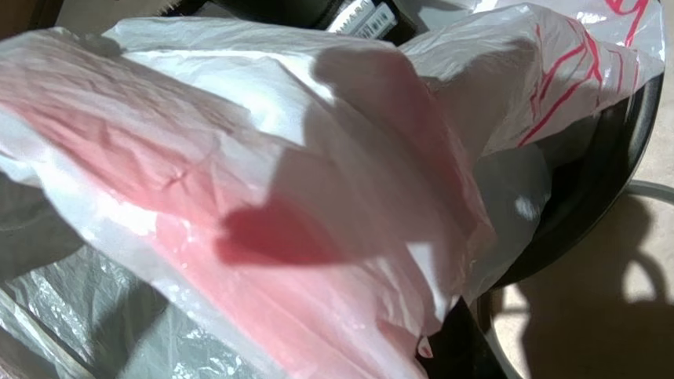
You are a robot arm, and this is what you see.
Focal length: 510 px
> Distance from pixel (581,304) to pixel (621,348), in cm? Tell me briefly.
The 3D distance between pixel (621,348) and pixel (581,304) comes to 5.5 centimetres.
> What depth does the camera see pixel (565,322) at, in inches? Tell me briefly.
Seen from the camera, pixel (565,322) lies at a depth of 19.7 inches.
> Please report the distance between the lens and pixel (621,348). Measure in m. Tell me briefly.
The z-distance from the camera to pixel (621,348) is 0.483 metres.
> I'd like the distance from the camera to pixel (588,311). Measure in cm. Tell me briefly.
From where the picture was taken, pixel (588,311) is about 49.4 centimetres away.
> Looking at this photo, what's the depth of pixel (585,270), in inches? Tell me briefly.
The z-distance from the camera to pixel (585,270) is 19.5 inches.
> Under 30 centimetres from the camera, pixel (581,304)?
nope
